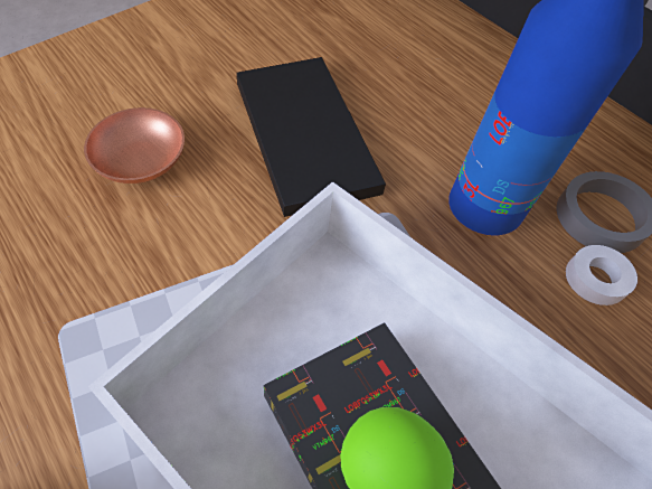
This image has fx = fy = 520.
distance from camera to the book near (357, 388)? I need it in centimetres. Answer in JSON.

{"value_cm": 46.0}

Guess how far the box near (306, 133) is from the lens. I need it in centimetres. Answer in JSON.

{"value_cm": 65.0}

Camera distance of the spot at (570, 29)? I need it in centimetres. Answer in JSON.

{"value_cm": 41.5}

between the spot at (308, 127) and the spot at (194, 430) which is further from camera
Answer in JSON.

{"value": "spot at (308, 127)"}

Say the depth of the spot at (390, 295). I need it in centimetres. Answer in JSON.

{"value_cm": 55.3}

